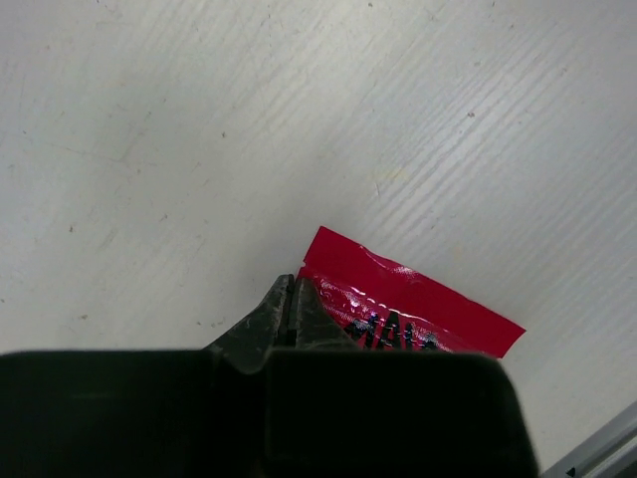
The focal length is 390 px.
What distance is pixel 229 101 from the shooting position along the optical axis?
0.439 ft

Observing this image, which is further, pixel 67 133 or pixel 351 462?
pixel 67 133

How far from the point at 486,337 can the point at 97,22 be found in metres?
0.180

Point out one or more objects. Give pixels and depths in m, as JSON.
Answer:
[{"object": "table", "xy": [199, 119], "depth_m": 0.136}, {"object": "red packet", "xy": [408, 304], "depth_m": 0.151}]

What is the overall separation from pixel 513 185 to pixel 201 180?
11.2 cm

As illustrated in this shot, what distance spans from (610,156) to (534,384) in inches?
3.64

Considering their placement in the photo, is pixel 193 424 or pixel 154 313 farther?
pixel 154 313

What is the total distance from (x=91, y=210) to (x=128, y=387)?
0.135 metres

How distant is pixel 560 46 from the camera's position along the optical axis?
0.410 feet

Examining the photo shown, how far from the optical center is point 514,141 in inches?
5.26

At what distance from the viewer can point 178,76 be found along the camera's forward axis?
5.20 inches

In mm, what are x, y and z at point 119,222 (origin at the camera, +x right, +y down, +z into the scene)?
(-72, -8, 147)

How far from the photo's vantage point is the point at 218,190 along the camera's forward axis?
0.467ft

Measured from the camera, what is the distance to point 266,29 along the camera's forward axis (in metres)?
0.127

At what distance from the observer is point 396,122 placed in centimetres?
13.4

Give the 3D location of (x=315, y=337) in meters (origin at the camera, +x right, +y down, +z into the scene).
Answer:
(0.001, 0.021, 0.088)

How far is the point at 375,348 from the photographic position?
0.154m

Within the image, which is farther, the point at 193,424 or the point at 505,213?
the point at 505,213
